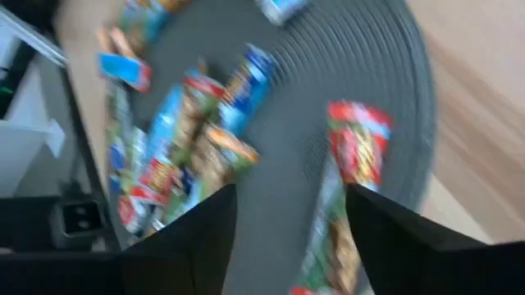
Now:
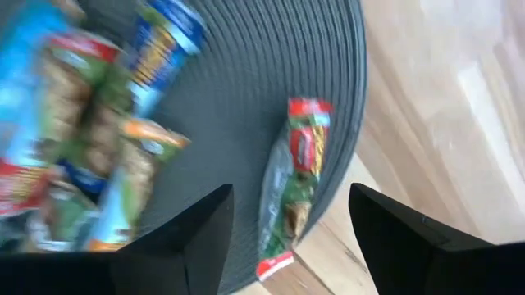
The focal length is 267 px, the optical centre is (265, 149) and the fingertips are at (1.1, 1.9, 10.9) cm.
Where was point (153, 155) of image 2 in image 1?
[228, 161]
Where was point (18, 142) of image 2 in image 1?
[162, 146]
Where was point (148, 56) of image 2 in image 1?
[232, 84]
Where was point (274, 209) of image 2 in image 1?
[319, 226]
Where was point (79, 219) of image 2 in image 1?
[177, 209]
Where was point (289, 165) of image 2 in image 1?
[336, 175]
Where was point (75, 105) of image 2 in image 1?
[193, 122]
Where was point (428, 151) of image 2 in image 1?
out of view
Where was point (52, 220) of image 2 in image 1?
[166, 209]
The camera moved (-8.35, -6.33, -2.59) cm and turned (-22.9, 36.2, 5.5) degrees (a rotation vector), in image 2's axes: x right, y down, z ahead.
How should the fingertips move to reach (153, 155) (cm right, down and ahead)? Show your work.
In image 1: (228, 161)
Lens distortion: small
With the camera's turn undone = (228, 161) rotated by (22.9, -36.2, -5.5) degrees = (-14, 44)
Parallax in x = -14 - 153 = -167 px
Pixels from centre = -14 - 265 = -279 px
Depth = (focal length × move right - pixels from centre × move ahead) / parallax = (267 × (-8.35) - (-279) × (-2.59)) / (-167) = (-2229.45 - 722.61) / (-167) = -2952.06 / (-167) = 17.7 cm
Right of the camera = (x - centre x) × depth / focal length = (153 - 265) × 17.7 / 267 = -7.4 cm
Down from the camera = (y - centre y) × depth / focal length = (155 - 149) × 17.7 / 267 = 0.4 cm
From the fingertips = (right, down, depth) - fingertips = (-7.4, 0.4, 17.7) - (1.1, 1.9, 10.9) = (-8.5, -1.5, 6.8) cm
Between the fingers? no
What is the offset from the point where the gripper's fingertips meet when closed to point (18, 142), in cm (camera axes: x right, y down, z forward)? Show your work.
In image 1: (162, 146)
Lens distortion: small
With the camera's turn undone = (162, 146) rotated by (22.9, -36.2, -5.5) degrees = (-203, 12)
Parallax in x = -203 - 18 = -221 px
Pixels from centre = -203 - 265 = -468 px
Depth = (focal length × move right - pixels from centre × move ahead) / parallax = (267 × (-8.35) - (-468) × (-2.59)) / (-221) = (-2229.45 - 1212.12) / (-221) = -3441.57 / (-221) = 15.6 cm
Right of the camera ≈ -14.7 cm
Down from the camera ≈ -0.4 cm
From the fingertips = (right, down, depth) - fingertips = (-14.7, -0.4, 15.6) - (1.1, 1.9, 10.9) = (-15.8, -2.3, 4.7) cm
Between the fingers? no
